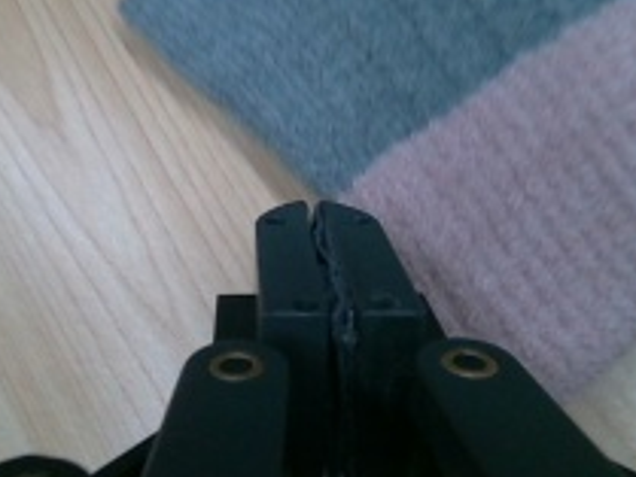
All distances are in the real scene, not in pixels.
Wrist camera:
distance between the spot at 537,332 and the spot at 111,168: 9 cm
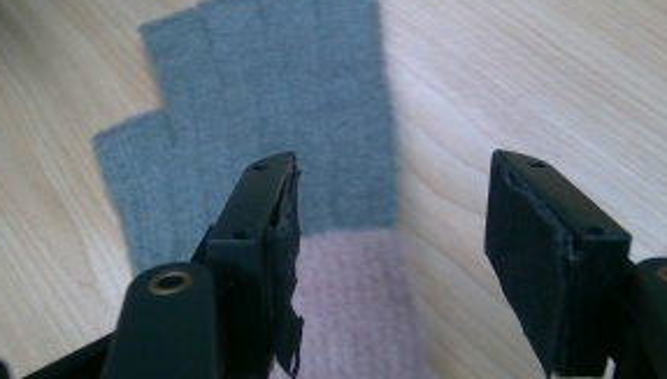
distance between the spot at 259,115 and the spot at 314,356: 8 cm
